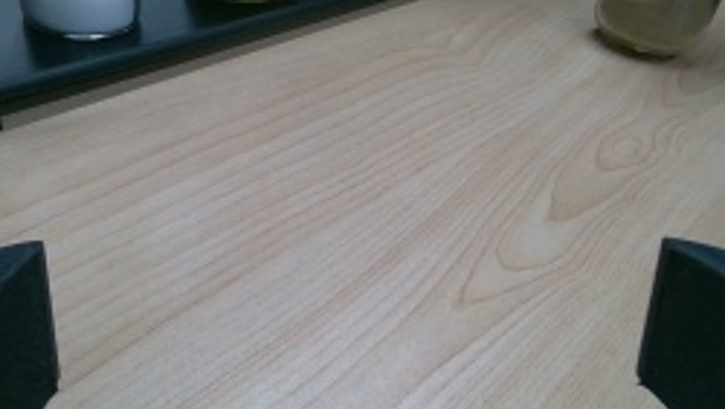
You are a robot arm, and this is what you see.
(1) From this vantage point, how far off is the surface at (662,192) (m)?
Solution: about 0.306 metres
(2) How much distance separates the camera from the surface at (622,149) (m)?
Solution: about 0.331 metres
(3) At what distance from the camera does the surface at (363,131) appear (m)?
Solution: about 0.297 metres
(4) For the log: distance between the surface at (224,393) and the surface at (622,149) (m)?
Solution: about 0.242 metres
(5) From this vantage point, how far off is the surface at (105,306) (m)?
Solution: about 0.187 metres
(6) In this picture, how far from the camera is the surface at (456,172) (m)?
Solution: about 0.285 metres
(7) What's the distance between the surface at (71,97) and the surface at (363,131) (m)?
Solution: about 0.135 metres
(8) Let me know how far beyond the surface at (224,393) the surface at (71,97) sits along the viewing direction. (Unit: m)
Solution: about 0.100 metres
